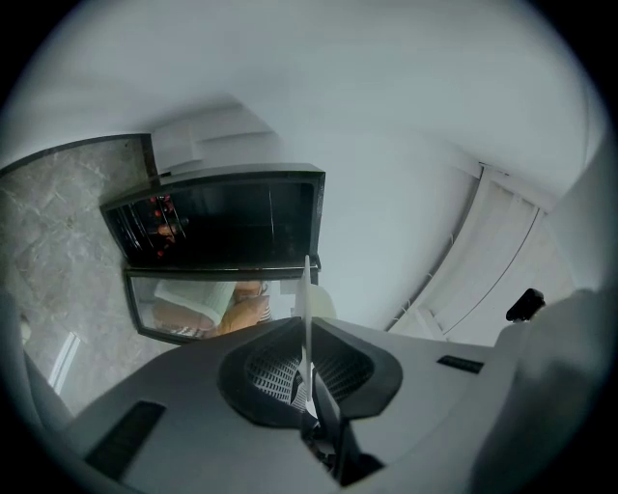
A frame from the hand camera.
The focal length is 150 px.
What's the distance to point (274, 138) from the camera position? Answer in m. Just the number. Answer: 0.661
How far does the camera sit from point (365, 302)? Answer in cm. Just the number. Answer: 167.2
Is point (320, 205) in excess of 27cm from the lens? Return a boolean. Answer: True
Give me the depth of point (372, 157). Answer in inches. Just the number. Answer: 30.6
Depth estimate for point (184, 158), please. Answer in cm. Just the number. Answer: 60.0
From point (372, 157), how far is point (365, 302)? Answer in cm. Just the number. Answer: 156.2
